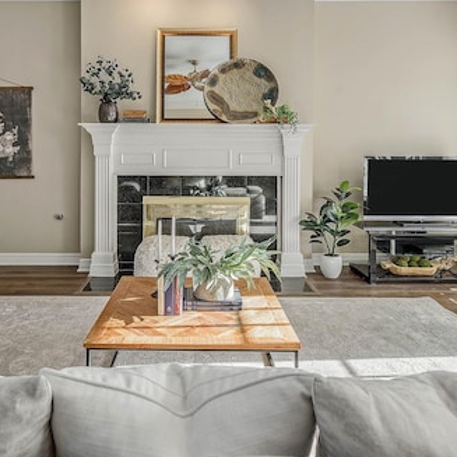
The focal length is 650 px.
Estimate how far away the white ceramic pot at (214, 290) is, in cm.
314.6
